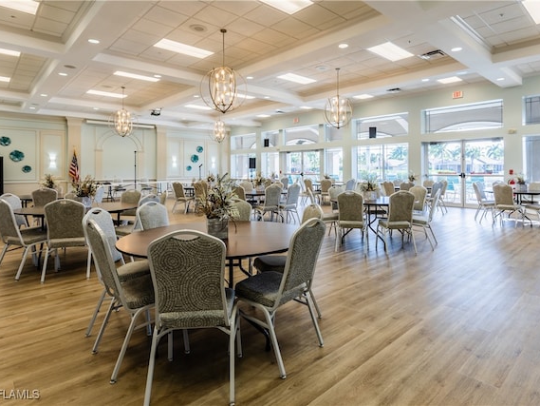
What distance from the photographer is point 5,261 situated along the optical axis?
5114 millimetres

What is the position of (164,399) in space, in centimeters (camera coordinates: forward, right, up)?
(205, -60, -112)

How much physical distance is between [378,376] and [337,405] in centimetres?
42

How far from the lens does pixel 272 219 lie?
9243 millimetres

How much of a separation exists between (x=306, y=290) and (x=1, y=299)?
320cm

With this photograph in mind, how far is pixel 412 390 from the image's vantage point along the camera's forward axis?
2106 mm

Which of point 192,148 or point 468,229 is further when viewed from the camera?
point 192,148

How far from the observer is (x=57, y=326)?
3038mm

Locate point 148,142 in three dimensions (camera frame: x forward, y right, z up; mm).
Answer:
(16728, -5642, 2824)

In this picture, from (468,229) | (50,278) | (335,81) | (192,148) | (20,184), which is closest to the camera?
(50,278)

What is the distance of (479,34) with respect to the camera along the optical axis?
6961mm

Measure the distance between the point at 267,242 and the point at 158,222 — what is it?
1.55 m

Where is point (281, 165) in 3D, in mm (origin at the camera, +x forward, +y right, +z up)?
(16945, 548, 1758)

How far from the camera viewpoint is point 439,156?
12.0 metres

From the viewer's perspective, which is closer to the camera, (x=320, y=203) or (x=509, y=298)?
(x=509, y=298)

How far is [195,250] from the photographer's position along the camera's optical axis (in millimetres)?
1931

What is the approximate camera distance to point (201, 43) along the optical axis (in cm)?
703

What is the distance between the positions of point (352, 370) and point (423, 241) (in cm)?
457

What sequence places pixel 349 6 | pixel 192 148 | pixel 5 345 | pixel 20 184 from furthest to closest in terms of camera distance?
pixel 192 148 > pixel 20 184 > pixel 349 6 > pixel 5 345

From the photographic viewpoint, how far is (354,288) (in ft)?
12.8

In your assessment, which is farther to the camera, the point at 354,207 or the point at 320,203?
the point at 320,203

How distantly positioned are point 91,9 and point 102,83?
5.37 m

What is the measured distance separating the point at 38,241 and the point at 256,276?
3.30 metres
